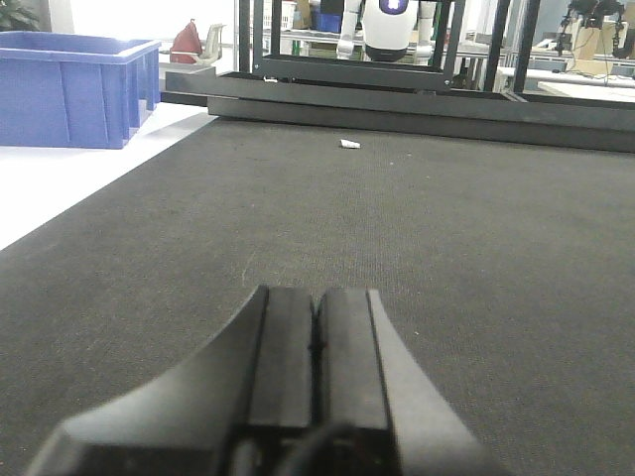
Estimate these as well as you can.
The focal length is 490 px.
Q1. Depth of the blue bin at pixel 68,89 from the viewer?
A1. Depth: 811 mm.

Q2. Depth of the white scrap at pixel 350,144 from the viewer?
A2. Depth: 862 mm.

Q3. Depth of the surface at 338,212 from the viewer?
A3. Depth: 576 mm.

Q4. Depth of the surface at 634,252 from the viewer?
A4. Depth: 524 mm.

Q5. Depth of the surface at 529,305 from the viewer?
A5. Depth: 404 mm.

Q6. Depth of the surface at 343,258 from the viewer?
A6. Depth: 463 mm.

